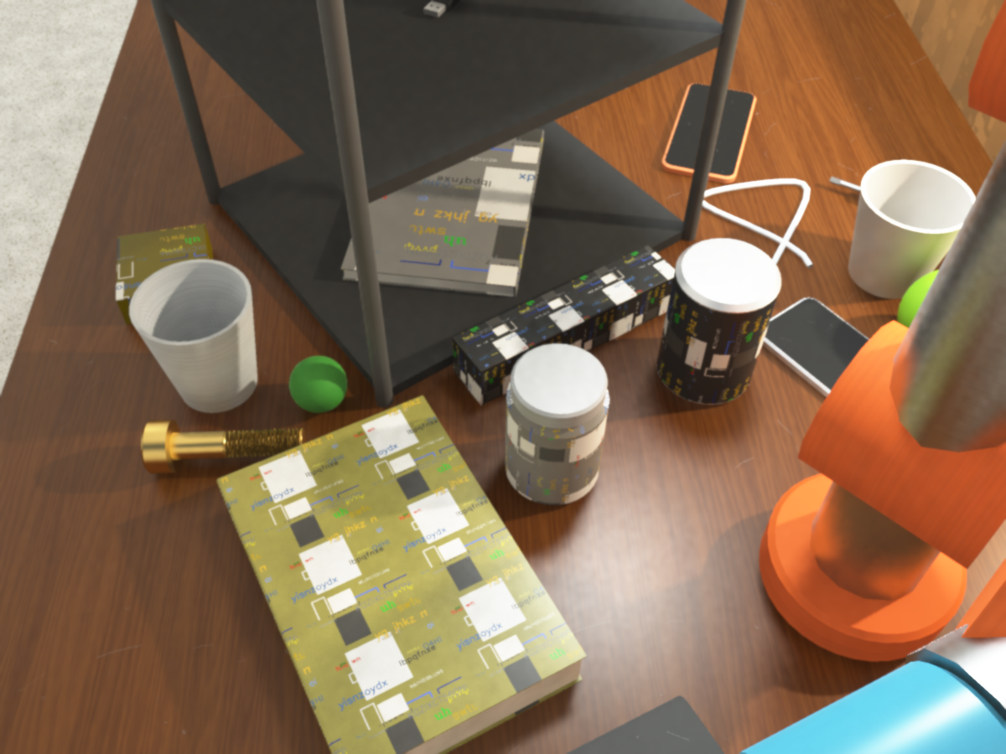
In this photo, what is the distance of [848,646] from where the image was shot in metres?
0.603

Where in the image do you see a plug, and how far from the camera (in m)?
(439, 7), 0.720 m

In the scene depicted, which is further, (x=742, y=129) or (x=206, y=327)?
(x=742, y=129)

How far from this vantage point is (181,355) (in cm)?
67.1

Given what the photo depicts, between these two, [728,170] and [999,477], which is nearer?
[999,477]

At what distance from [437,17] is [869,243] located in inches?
15.21

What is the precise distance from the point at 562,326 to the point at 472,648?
26.5cm

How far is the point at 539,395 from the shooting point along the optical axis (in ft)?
2.028

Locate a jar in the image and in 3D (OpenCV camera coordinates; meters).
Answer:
(555, 423), at (0.033, 0.029, 0.614)

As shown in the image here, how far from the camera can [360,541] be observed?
24.71 inches

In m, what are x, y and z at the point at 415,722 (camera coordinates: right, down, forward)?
(-0.050, 0.196, 0.553)

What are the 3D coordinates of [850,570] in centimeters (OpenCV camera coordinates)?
(21.2, 11.8, 59.3)

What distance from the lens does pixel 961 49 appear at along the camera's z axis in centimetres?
113.3

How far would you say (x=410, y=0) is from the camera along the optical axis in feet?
2.419

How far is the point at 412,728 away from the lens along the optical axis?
551mm

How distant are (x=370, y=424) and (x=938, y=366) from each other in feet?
1.235

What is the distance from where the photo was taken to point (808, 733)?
0.950 ft

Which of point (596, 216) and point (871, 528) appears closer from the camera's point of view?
point (871, 528)

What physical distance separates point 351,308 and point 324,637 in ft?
0.981
